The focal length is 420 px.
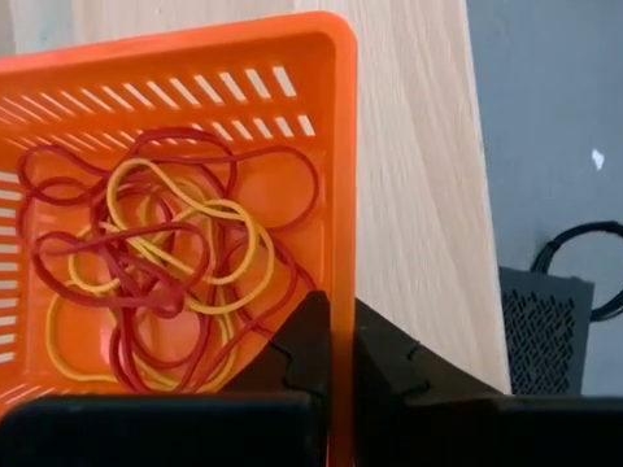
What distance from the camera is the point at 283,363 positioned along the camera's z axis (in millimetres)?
66

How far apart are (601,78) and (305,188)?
124.5cm

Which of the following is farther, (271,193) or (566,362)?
(566,362)

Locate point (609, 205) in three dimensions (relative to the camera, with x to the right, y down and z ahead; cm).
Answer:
(74.3, -7.0, 108.8)

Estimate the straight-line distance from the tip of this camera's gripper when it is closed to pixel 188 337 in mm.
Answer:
83

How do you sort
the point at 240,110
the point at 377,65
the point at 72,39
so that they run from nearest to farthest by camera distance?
the point at 240,110
the point at 377,65
the point at 72,39

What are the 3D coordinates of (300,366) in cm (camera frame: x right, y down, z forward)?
(-0.2, 2.1, 6.6)

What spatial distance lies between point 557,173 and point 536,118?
14.5 centimetres

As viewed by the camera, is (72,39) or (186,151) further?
(72,39)

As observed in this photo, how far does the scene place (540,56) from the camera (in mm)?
1085

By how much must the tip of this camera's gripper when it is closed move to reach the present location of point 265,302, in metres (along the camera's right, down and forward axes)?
(-0.022, 0.008, 0.054)

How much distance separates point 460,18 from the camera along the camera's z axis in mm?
225

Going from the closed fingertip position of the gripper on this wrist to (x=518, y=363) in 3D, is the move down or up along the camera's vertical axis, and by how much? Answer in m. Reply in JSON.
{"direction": "down", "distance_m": 0.184}

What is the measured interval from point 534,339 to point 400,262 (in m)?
0.574

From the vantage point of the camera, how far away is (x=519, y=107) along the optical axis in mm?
1076

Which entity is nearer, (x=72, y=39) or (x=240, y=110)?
(x=240, y=110)

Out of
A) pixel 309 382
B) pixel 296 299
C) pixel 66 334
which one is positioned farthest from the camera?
pixel 66 334

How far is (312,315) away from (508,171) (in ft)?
3.628

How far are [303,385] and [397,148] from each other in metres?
0.172

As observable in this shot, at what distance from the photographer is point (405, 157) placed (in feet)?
0.702

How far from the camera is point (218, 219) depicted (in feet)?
0.536

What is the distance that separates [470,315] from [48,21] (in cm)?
38.0

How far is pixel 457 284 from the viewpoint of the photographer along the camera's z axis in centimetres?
21.4

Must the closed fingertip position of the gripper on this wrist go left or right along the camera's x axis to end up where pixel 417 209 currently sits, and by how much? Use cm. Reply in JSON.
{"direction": "right", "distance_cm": 4.8}

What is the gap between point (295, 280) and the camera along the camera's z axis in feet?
0.524

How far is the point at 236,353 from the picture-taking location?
0.163 m

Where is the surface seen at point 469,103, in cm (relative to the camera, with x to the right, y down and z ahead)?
(8.1, -6.7, 22.2)
